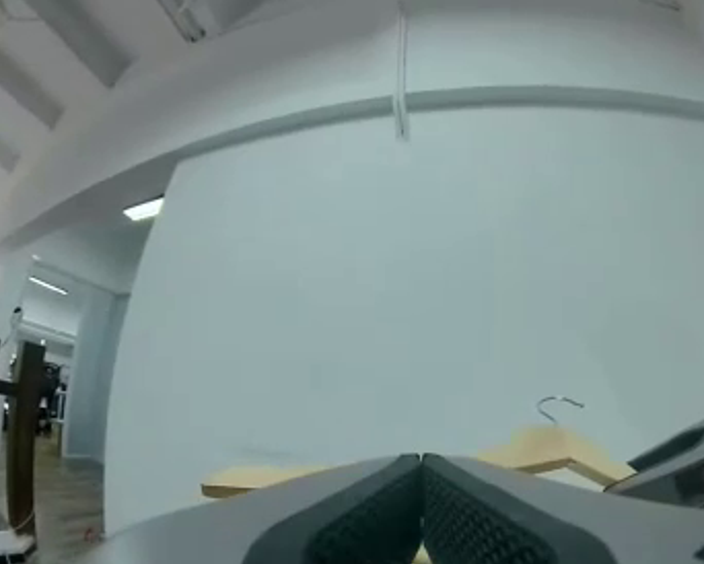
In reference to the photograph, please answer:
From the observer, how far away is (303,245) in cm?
93.8

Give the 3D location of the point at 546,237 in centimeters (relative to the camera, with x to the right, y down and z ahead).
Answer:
(48.6, -11.9, 68.7)

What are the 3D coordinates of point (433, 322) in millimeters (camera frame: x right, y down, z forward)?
(190, 95, 714)

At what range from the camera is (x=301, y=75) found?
129.3cm

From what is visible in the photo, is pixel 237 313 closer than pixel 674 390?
No

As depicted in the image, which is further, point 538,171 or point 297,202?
point 297,202

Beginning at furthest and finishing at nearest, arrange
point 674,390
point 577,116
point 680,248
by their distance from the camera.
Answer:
point 577,116
point 680,248
point 674,390

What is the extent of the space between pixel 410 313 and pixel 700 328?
2.435ft

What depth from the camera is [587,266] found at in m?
0.623

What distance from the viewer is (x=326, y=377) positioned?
29.89 inches

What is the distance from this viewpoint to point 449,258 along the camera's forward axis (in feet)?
2.495

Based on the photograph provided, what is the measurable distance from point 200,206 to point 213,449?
0.874 m

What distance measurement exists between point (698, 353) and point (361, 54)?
1.618 metres

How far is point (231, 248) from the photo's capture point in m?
1.049

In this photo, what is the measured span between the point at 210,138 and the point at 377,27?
954 millimetres

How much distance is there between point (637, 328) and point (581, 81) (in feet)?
2.883

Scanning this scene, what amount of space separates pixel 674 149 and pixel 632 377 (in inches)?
30.85

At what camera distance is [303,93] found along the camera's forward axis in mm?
1207

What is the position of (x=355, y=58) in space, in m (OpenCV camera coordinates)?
(-0.024, -0.974, 1.224)

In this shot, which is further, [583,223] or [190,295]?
[190,295]

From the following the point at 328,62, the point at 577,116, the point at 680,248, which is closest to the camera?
the point at 680,248

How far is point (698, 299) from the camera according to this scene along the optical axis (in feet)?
1.577

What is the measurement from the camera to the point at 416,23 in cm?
123.7
